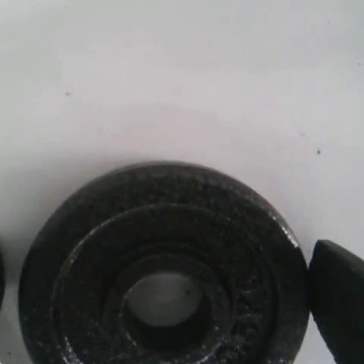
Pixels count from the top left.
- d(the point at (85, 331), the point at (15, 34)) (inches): 3.5
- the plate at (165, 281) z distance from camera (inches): 4.9
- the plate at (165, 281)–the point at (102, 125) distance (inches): 2.2
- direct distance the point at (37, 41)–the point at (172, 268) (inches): 3.0
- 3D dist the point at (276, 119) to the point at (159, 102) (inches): 1.5
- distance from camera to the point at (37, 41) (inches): 4.1
